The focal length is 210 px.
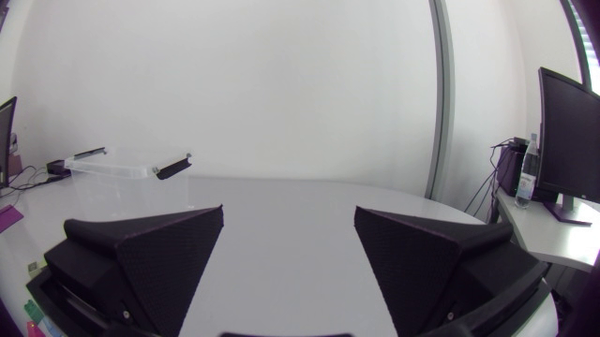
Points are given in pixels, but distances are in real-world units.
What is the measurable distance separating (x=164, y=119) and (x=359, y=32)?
2.797 feet

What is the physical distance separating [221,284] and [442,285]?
31.9 cm

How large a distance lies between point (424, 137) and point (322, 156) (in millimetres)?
484

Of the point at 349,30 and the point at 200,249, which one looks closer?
the point at 200,249

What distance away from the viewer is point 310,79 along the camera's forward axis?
745 millimetres

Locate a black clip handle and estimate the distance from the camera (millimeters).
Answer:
(173, 168), 322 millimeters

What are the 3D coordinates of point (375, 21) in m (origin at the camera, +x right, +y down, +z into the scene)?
(0.346, -0.566, 0.699)

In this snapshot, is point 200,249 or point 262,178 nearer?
point 200,249

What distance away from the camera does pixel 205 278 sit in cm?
28.0

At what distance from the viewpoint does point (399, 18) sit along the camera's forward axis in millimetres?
696

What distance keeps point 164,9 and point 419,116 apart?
47.48 inches

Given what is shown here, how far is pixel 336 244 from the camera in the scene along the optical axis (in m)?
0.397

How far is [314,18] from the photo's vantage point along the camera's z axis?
2.263 ft

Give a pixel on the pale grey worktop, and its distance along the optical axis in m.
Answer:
(280, 271), 0.315 m

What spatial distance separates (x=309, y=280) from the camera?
297 mm

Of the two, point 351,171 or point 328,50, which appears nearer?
point 328,50

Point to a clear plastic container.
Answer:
(118, 187)

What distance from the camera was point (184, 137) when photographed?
761mm

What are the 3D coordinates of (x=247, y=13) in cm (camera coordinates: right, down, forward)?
(-17.1, -55.3, 66.9)

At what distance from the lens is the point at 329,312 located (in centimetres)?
23.0
